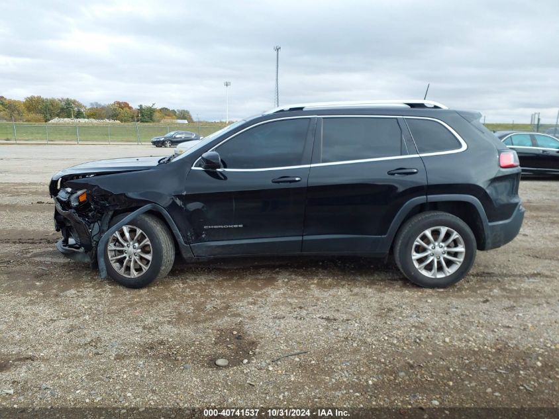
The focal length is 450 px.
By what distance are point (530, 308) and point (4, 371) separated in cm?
417

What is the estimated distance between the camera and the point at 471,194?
4354 mm

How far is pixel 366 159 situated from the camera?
439 cm

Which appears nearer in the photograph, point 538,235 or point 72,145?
point 538,235

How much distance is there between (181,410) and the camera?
8.56 ft

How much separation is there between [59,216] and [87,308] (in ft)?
4.51

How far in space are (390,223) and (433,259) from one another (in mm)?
545

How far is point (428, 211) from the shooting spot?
4456mm

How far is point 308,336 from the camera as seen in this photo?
3469 mm

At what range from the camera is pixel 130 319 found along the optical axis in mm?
3786

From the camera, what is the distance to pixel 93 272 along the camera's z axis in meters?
4.90

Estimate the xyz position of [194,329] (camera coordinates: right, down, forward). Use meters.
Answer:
(-0.68, 0.96, 3.60)

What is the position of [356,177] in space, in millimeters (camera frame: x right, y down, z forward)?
(744, -306, 4331)

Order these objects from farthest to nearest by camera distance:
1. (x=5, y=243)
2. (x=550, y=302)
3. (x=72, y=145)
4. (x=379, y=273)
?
1. (x=72, y=145)
2. (x=5, y=243)
3. (x=379, y=273)
4. (x=550, y=302)

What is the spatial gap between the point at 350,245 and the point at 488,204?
1.41m

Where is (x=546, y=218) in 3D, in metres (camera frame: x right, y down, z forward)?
(4.65, 0.15, 7.81)

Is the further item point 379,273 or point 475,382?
point 379,273

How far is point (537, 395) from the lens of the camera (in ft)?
8.85

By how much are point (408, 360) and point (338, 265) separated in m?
2.11

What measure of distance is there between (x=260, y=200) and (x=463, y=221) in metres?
2.02

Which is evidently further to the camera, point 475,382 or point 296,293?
point 296,293

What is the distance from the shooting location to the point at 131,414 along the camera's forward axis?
2.57 m

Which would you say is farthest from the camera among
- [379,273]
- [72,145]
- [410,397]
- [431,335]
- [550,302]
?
[72,145]
